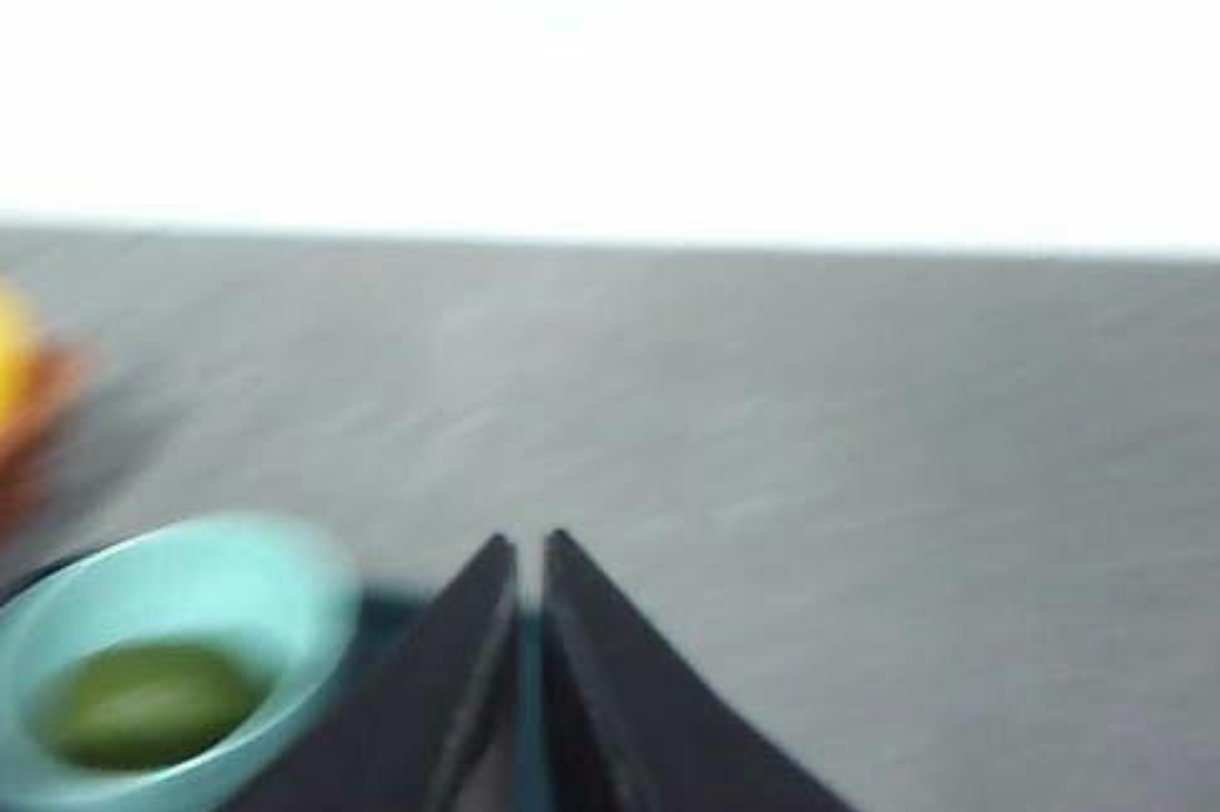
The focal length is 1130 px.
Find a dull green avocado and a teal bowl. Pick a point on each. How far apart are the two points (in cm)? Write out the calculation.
Dull green avocado: pixel (137, 705), depth ≈ 36.9 cm
Teal bowl: pixel (247, 584), depth ≈ 42.9 cm
Gap across the image ≈ 3.1 cm
Depth gap = 42.9 − 36.9 = 6.0 cm
Distance = √(gap across the image² + depth gap²) = √(3.1² + 6.0²) = 6.8 cm
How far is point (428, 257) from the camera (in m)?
0.757
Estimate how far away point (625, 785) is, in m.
0.076
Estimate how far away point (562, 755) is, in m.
0.107
